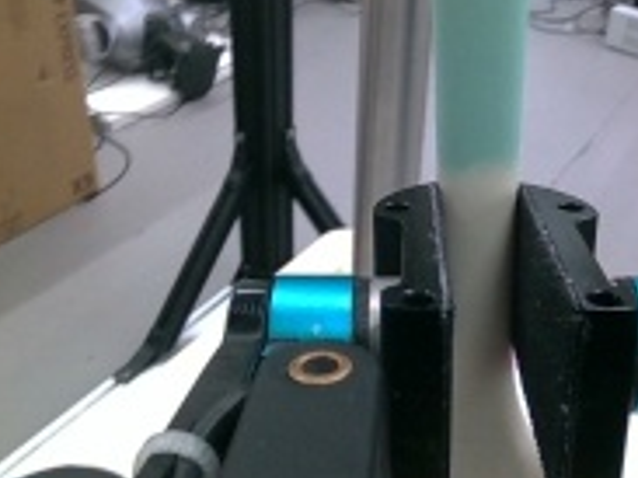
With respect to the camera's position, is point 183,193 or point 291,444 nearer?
point 291,444

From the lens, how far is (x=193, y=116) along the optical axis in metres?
2.229

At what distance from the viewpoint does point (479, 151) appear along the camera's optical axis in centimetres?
8.7

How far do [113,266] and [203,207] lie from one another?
284mm

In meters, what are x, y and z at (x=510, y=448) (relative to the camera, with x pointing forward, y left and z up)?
(0.093, -0.024, -0.026)

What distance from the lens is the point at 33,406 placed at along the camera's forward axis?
4.301 feet

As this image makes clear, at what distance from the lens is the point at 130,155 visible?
6.671ft

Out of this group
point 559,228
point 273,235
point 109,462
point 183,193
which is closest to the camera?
point 559,228

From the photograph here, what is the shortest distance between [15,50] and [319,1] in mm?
1917

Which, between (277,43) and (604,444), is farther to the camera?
(277,43)

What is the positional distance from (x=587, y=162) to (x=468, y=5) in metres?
2.172

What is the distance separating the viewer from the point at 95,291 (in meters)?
1.560

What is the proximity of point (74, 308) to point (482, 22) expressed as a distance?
1.523 metres

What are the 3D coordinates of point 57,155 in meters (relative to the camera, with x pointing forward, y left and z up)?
(1.727, 0.565, 0.185)

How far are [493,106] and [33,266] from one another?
1658 mm

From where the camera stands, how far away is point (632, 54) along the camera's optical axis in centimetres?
287.6

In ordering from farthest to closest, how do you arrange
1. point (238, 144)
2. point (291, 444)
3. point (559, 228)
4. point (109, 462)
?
point (238, 144)
point (109, 462)
point (559, 228)
point (291, 444)

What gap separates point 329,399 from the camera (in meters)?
0.066

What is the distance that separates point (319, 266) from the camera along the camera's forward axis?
616 millimetres

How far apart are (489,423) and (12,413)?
4.376 feet

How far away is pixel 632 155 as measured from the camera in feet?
7.073

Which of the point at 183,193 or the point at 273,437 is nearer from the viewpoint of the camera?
the point at 273,437

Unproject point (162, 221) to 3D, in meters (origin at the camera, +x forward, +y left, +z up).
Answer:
(1.779, 0.351, 0.041)
